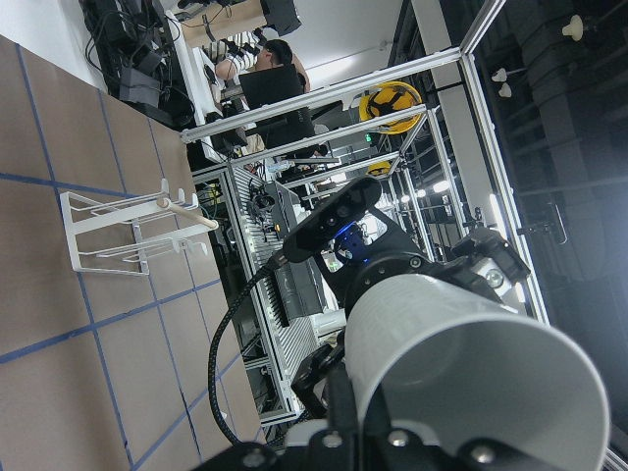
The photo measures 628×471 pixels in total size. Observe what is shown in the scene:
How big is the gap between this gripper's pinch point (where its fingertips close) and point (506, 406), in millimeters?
64

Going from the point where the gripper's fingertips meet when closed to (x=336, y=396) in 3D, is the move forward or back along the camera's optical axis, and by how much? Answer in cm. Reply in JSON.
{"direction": "back", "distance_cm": 2.2}

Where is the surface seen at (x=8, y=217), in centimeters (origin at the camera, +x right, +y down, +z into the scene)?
(-41.4, -2.7, 60.9)

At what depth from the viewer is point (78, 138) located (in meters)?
0.837

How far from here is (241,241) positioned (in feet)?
6.456

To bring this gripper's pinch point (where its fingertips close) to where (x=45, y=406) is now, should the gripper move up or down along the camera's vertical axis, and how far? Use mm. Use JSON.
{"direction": "down", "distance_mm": 161}

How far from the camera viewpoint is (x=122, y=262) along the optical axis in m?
0.869

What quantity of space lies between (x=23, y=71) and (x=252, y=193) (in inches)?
59.42

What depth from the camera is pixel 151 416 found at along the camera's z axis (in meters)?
0.826

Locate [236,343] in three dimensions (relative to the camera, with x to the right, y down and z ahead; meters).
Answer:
(-0.248, 0.331, 1.414)

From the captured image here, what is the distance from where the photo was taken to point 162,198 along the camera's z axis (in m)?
0.711

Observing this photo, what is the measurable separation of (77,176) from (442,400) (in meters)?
0.784

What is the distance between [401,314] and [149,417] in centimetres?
80.0

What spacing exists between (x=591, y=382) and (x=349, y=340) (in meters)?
0.085

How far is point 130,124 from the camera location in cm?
107.9

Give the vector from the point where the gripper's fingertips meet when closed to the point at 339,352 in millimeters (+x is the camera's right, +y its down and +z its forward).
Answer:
(0, 8, 99)

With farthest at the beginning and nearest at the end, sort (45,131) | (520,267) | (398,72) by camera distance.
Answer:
(398,72) > (45,131) > (520,267)

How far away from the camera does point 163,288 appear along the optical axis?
1.012 meters

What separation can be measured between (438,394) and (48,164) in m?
0.734

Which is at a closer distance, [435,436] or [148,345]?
[435,436]

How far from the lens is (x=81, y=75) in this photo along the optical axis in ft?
3.455

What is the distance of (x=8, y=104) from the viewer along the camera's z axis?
67.0 cm

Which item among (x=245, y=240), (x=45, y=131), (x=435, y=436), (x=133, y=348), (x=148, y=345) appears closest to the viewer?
(x=435, y=436)

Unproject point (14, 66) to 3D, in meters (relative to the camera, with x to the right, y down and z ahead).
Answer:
(-0.473, -0.268, 0.707)

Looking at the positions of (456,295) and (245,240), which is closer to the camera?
(456,295)

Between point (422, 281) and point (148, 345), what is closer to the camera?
point (422, 281)
